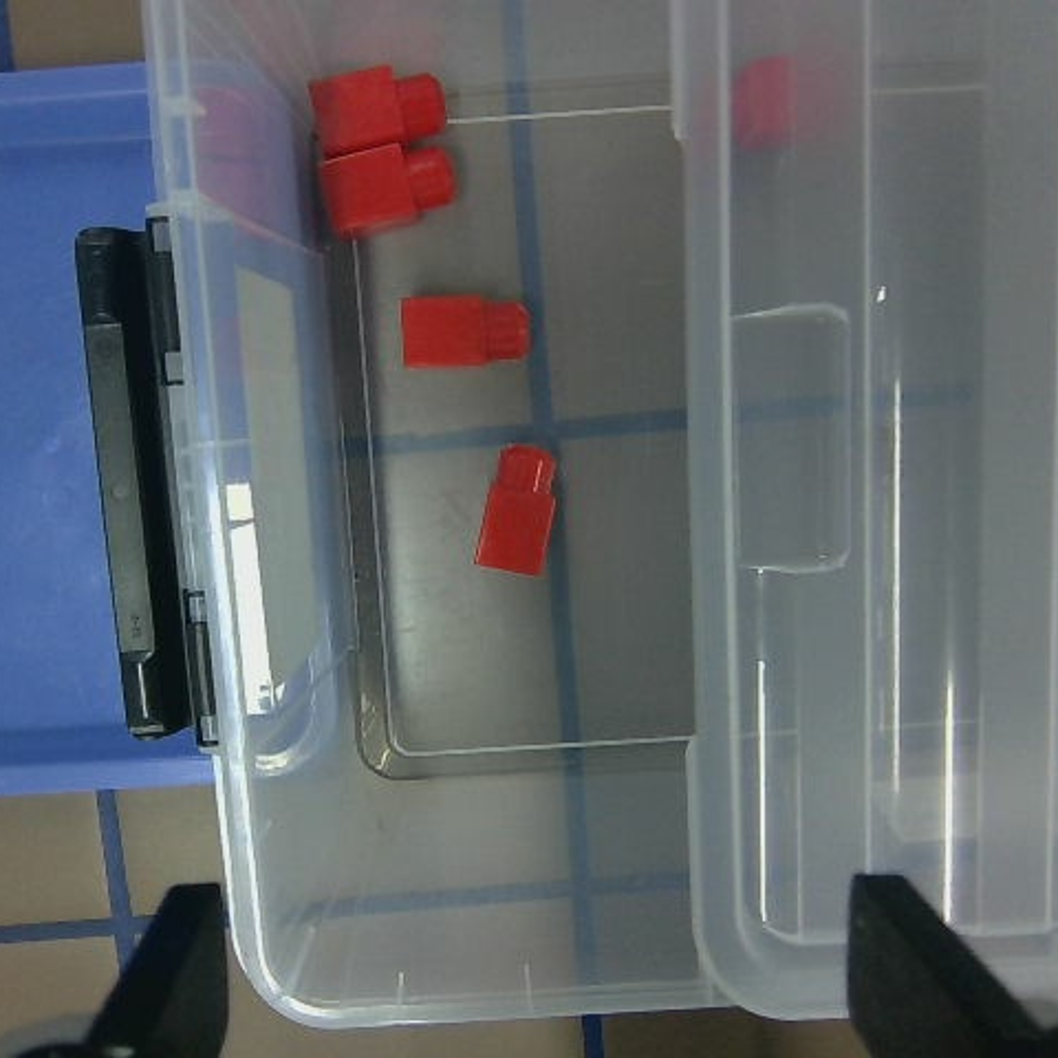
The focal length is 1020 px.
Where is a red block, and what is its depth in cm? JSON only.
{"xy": [521, 505], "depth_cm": 46.8}
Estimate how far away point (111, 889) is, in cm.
52.6
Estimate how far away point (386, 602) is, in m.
0.504
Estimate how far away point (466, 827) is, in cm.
51.4
